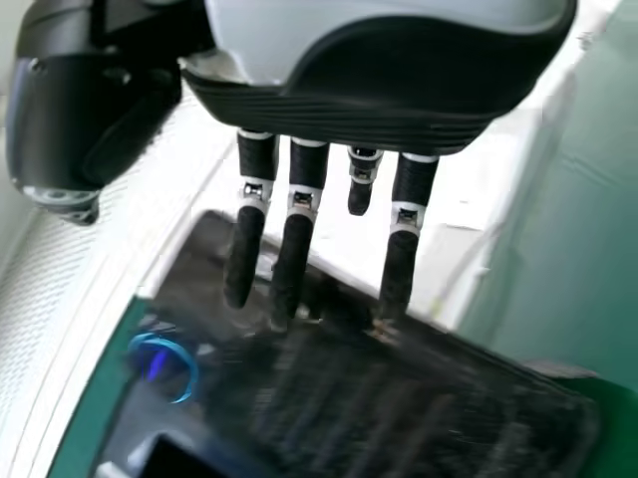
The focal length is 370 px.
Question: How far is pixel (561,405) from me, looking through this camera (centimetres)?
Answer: 14.1

